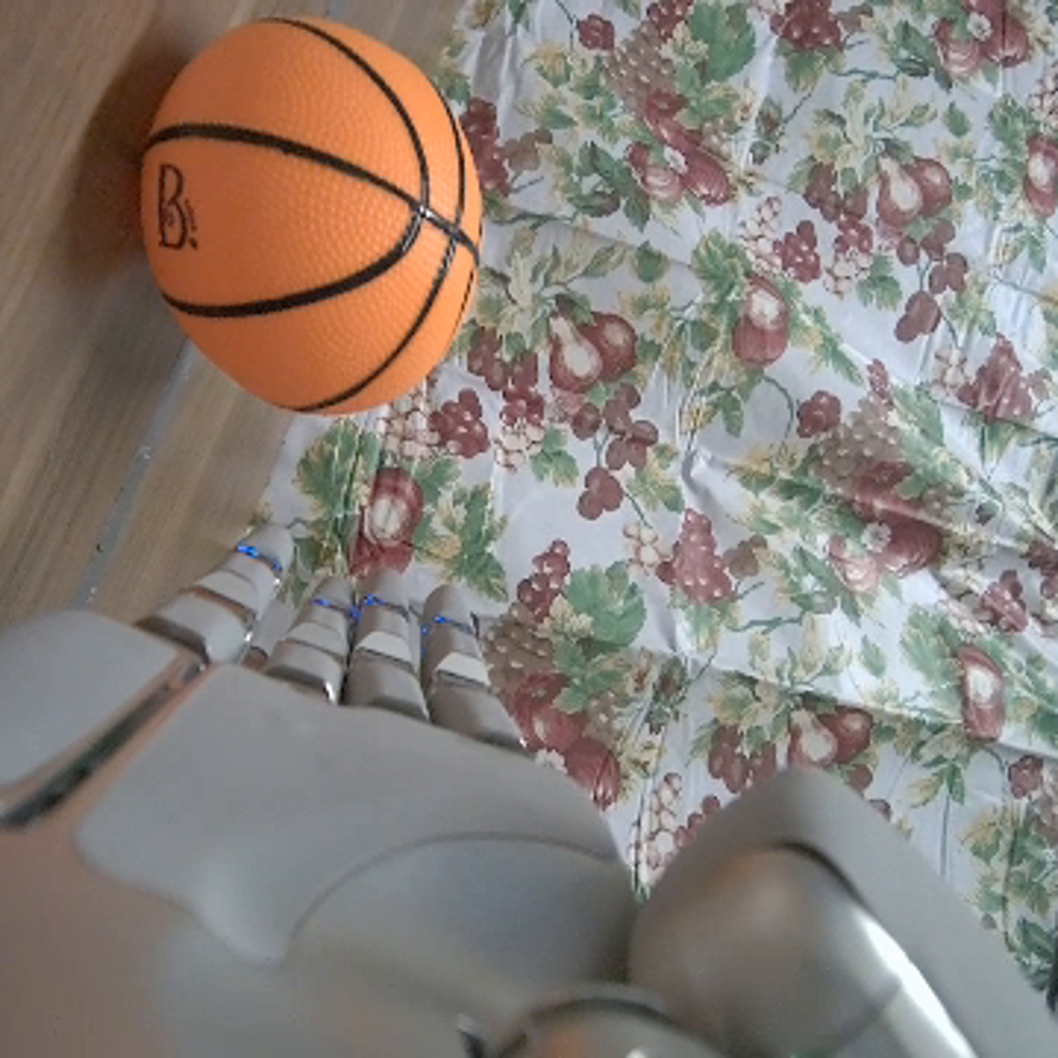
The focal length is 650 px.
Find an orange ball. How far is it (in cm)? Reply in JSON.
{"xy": [310, 166], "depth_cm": 17.6}
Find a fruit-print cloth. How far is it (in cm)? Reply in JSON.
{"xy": [753, 454], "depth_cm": 64.8}
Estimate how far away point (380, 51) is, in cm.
19.2
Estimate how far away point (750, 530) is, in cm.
64.1
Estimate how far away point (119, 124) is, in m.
0.19
